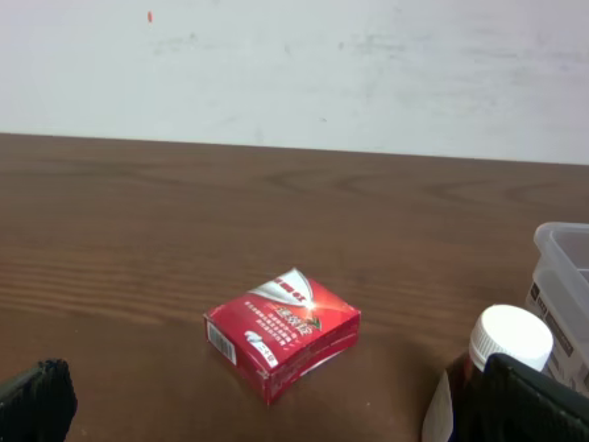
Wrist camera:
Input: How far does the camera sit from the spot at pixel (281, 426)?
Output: around 26.0 cm
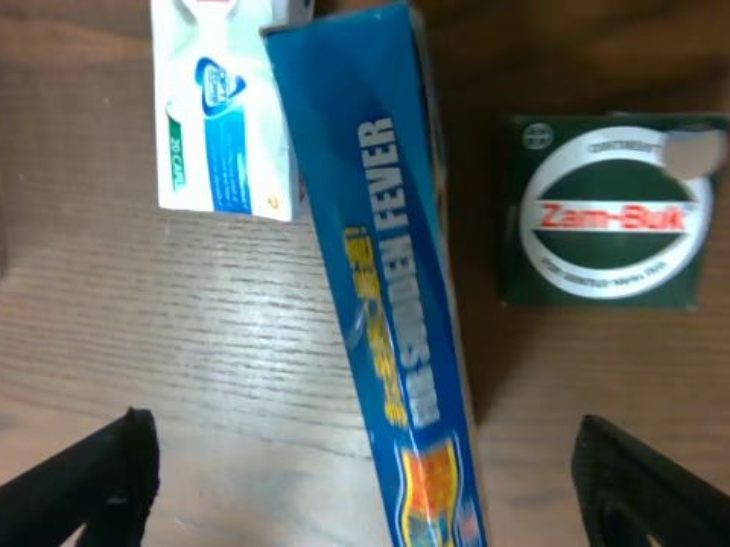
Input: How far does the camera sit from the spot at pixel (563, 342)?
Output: around 19.8 cm
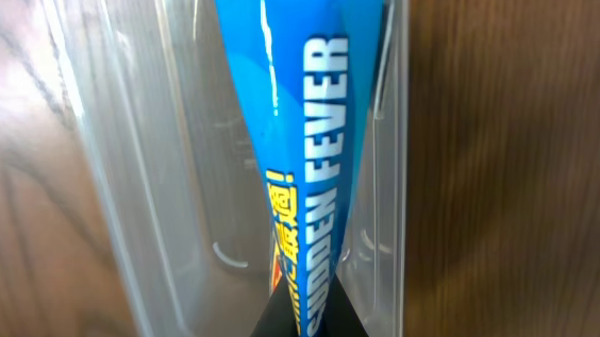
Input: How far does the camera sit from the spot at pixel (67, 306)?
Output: around 28.6 cm
